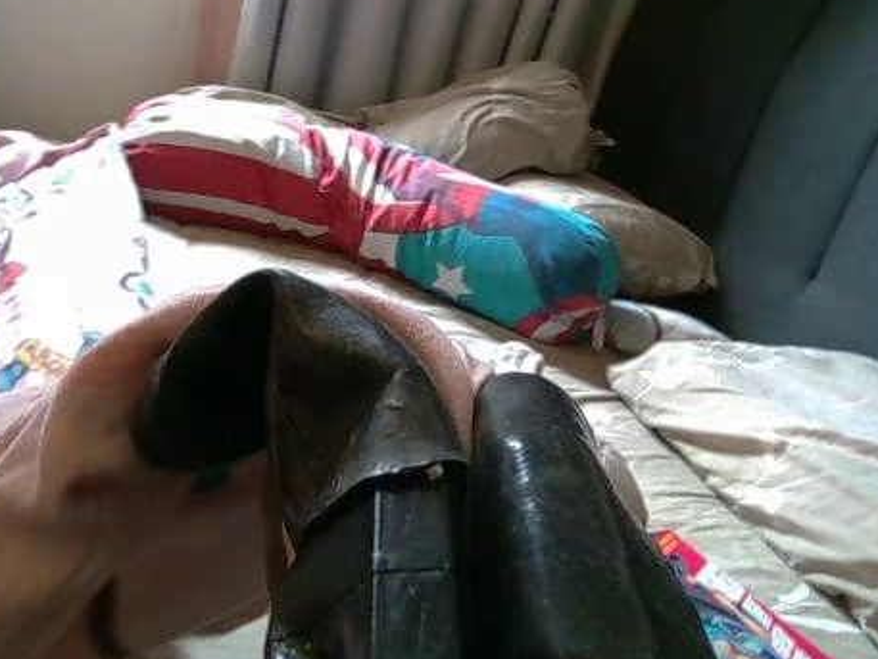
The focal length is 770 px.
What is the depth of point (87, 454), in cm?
11.9
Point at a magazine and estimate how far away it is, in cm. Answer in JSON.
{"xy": [752, 629], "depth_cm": 69.6}
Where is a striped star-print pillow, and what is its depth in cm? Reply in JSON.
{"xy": [367, 206], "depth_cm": 123.4}
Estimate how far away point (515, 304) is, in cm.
114.4
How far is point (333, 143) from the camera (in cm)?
126.8
